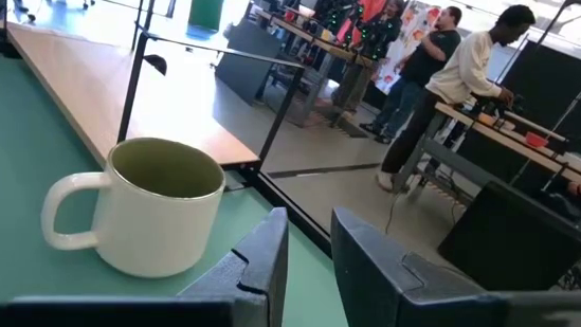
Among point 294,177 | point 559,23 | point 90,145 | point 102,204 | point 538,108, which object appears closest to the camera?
point 102,204

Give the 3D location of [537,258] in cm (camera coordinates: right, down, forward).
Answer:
(139.0, 53.7, 194.0)

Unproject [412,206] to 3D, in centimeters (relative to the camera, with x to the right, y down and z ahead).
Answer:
(90.8, 32.5, 258.7)

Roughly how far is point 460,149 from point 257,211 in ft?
7.65

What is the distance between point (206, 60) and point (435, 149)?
2277mm

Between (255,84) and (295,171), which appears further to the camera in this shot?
(255,84)

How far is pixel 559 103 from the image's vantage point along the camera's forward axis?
2.63 metres

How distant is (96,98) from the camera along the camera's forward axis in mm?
413

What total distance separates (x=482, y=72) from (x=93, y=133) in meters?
2.20

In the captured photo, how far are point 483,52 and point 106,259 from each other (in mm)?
2299

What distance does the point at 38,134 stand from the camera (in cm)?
38.3

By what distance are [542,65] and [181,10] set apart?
3264mm

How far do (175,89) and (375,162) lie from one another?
274.6 centimetres

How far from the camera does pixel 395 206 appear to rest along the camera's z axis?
8.070 feet

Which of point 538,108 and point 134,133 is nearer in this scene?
point 134,133

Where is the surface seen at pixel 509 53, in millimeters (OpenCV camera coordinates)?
(1782, -895, 2831)

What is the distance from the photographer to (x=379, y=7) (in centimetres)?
276.8

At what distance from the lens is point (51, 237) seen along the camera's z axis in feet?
0.79

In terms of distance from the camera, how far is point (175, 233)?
261 millimetres

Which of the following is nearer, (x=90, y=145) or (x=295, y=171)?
(x=90, y=145)

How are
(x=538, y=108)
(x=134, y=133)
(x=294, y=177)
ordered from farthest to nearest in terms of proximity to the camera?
(x=538, y=108) > (x=294, y=177) > (x=134, y=133)

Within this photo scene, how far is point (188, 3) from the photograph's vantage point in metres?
3.47

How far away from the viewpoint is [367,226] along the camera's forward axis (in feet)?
0.30
